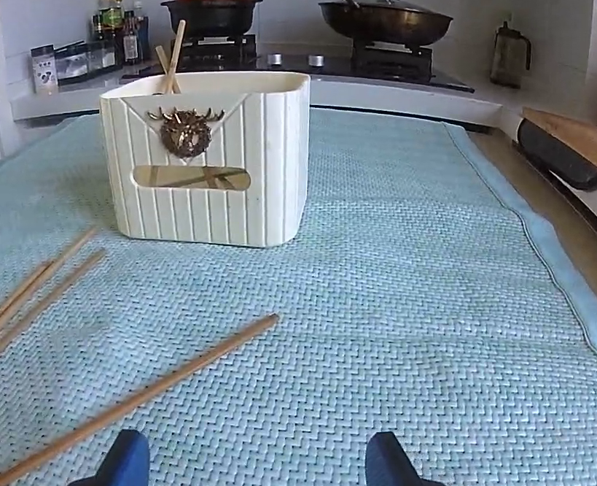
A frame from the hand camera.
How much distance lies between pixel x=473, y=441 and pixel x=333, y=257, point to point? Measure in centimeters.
My estimate is 18.1 centimeters.

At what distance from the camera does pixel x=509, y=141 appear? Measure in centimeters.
78.6 centimeters from the camera.

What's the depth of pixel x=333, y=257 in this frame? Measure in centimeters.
34.8 centimeters or so.

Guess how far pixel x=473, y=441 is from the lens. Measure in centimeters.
The depth is 20.3 centimeters.

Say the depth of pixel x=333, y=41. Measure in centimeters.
Close to 128.7 centimeters.

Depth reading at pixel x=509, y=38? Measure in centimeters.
109.5 centimeters, roughly.

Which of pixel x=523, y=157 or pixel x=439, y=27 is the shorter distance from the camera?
That's pixel x=523, y=157.

